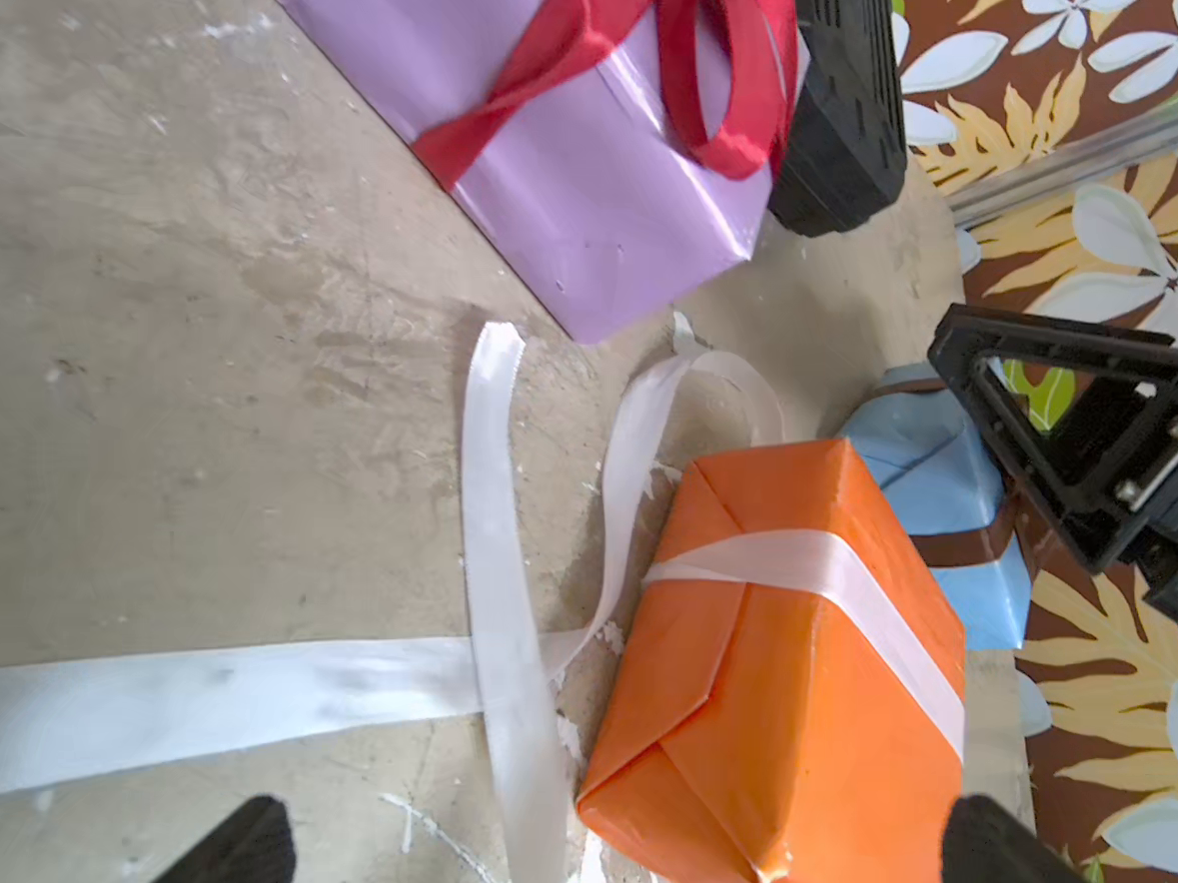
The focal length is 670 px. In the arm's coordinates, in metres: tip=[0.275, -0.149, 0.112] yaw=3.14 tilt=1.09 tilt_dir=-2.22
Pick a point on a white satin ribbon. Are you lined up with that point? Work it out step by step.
White satin ribbon: at (803, 560)
Spot straight below the gripper: (304, 780)
Offset right in the image ~ 0.117 m
Offset up in the image ~ 0.055 m
Image right, in the arm's axes = (cos(yaw), sin(yaw)) = (cos(3.14), sin(3.14)) = (-1.000, 0.002)
Image up, in the arm's axes = (-sin(yaw), cos(yaw)) = (-0.002, -1.000)
Move = offset right * image right + offset up * image up = 0.117 * (-1.000, 0.002) + 0.055 * (-0.002, -1.000) = (-0.117, -0.055) m
Target = tip + move = (0.275, -0.149) + (-0.117, -0.055) = (0.158, -0.204) m
Length of the move = sqrt((-0.117)**2 + (-0.055)**2) = 0.129 m
Lined up (within 0.02 m)? 0.129 >= 0.02, so no
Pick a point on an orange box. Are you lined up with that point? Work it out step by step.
Orange box: at (776, 773)
Spot straight below the gripper: (304, 780)
Offset right in the image ~ 0.093 m
Offset up in the image ~ -0.001 m
Image right, in the arm's axes = (cos(yaw), sin(yaw)) = (cos(3.14), sin(3.14)) = (-1.000, 0.002)
Image up, in the arm's axes = (-sin(yaw), cos(yaw)) = (-0.002, -1.000)
Move = offset right * image right + offset up * image up = 0.093 * (-1.000, 0.002) + (-0.001) * (-0.002, -1.000) = (-0.093, 0.001) m
Target = tip + move = (0.275, -0.149) + (-0.093, 0.001) = (0.182, -0.148) m
Length of the move = sqrt((-0.093)**2 + 0.001**2) = 0.093 m
Lined up (within 0.02 m)? 0.093 >= 0.02, so no
